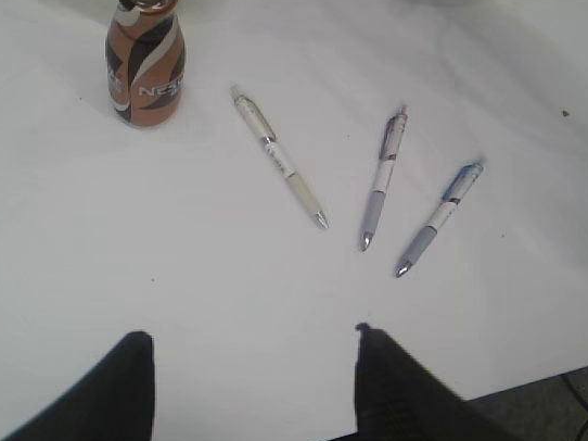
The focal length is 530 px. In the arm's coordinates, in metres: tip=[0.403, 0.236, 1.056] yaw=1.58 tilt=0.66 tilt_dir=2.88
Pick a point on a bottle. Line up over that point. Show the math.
Bottle: at (145, 55)
Spot straight below the gripper: (167, 372)
Error right in the picture ≈ -0.030 m
Error up in the picture ≈ 0.202 m
Picture right, in the arm's axes = (cos(yaw), sin(yaw)) = (cos(1.58), sin(1.58)) = (-0.009, 1.000)
Picture up, in the arm's axes = (-sin(yaw), cos(yaw)) = (-1.000, -0.009)
Move = error right × picture right + error up × picture up = -0.030 × (-0.009, 1.000) + 0.202 × (-1.000, -0.009) = (-0.202, -0.032) m
Goal = tip + move = (0.403, 0.236) + (-0.202, -0.032) = (0.201, 0.204) m
Distance to move = √((-0.202)² + (-0.032)²) = 0.205 m
Lined up before moving (within 0.02 m)? 0.205 ≥ 0.02, so no
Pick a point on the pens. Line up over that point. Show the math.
Pens: at (280, 160)
Spot straight below the gripper: (167, 372)
Error right in the picture ≈ 0.087 m
Error up in the picture ≈ 0.175 m
Picture right, in the arm's axes = (cos(yaw), sin(yaw)) = (cos(1.58), sin(1.58)) = (-0.009, 1.000)
Picture up, in the arm's axes = (-sin(yaw), cos(yaw)) = (-1.000, -0.009)
Move = error right × picture right + error up × picture up = 0.087 × (-0.009, 1.000) + 0.175 × (-1.000, -0.009) = (-0.176, 0.085) m
Goal = tip + move = (0.403, 0.236) + (-0.176, 0.085) = (0.227, 0.321) m
Distance to move = √((-0.176)² + 0.085²) = 0.195 m
Lined up before moving (within 0.02 m)? 0.195 ≥ 0.02, so no
